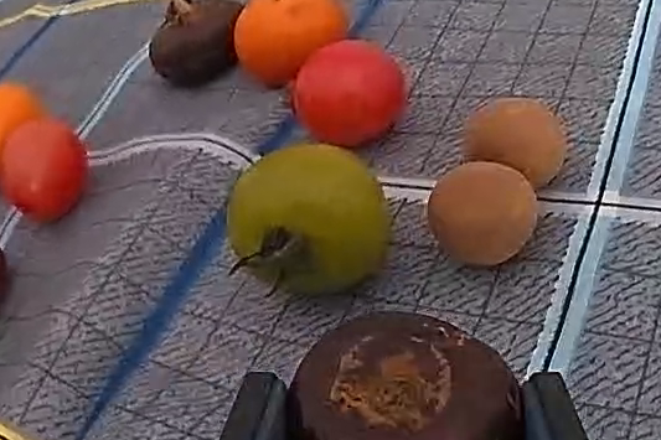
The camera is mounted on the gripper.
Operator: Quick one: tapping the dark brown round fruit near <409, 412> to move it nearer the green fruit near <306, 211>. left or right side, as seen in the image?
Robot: right
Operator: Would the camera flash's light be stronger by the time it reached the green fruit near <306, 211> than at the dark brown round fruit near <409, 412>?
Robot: no
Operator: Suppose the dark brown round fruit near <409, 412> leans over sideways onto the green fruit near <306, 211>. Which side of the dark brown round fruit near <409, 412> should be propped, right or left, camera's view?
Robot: left
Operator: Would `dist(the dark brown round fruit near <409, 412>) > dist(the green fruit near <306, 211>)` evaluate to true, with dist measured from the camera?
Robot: no
